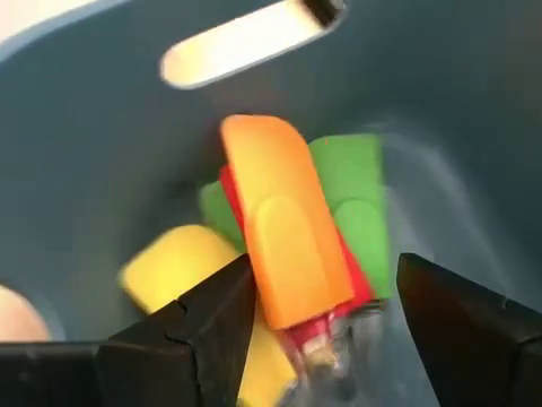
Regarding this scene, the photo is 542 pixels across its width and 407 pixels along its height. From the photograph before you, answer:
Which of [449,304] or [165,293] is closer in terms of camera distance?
[449,304]

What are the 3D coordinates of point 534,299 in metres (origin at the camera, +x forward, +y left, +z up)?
(0.147, -0.111, -0.040)

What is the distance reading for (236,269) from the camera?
0.093 meters

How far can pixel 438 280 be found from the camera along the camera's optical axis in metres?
0.082

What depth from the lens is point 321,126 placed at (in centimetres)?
14.3

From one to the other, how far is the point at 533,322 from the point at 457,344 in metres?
0.016

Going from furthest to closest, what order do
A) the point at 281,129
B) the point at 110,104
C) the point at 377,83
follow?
the point at 377,83 > the point at 281,129 > the point at 110,104

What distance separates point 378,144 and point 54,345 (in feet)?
0.486

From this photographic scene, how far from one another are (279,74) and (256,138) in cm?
2.0

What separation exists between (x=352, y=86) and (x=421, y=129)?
4.8 cm

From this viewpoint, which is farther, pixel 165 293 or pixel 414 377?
pixel 414 377

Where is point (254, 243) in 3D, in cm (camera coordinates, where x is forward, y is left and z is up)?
(9.6, 0.4, -1.0)

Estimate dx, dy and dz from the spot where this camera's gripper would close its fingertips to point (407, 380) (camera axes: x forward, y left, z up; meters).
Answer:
(0.041, -0.040, -0.054)

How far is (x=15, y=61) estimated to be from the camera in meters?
0.069

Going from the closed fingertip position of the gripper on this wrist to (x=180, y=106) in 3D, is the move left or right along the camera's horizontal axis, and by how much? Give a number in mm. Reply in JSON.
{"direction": "left", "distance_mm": 41}

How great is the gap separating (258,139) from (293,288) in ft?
0.140

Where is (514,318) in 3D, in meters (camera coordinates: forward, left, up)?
(0.064, -0.044, -0.021)

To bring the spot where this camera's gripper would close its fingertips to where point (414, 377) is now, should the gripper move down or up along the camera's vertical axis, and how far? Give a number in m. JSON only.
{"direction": "down", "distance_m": 0.054}

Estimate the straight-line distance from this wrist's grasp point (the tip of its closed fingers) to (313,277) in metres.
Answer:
0.009

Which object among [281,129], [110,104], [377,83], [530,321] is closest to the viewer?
[530,321]

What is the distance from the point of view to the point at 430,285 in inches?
3.28

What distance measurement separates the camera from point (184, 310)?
0.071 metres

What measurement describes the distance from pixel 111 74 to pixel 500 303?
0.310 ft

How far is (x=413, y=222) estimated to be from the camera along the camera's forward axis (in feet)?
0.545

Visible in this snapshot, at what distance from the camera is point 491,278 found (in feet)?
0.509

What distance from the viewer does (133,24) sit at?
0.076m

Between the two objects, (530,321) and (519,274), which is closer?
(530,321)
